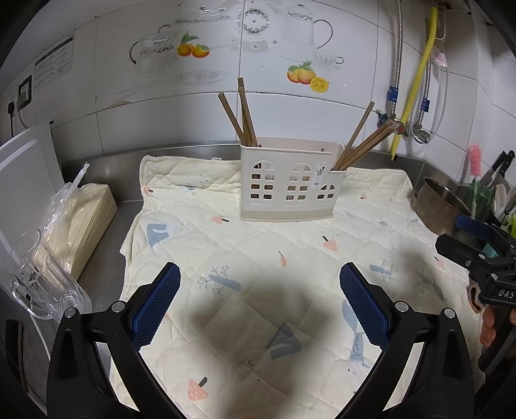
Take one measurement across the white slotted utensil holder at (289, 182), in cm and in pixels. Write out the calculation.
Actual span: about 15.4 cm
Opposite edges: (292, 220), (293, 138)
Span in the image = sqrt((293 - 292)^2 + (220 - 138)^2) = 82 px
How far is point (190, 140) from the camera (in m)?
0.392
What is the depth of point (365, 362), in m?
0.159
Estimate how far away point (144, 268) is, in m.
0.253
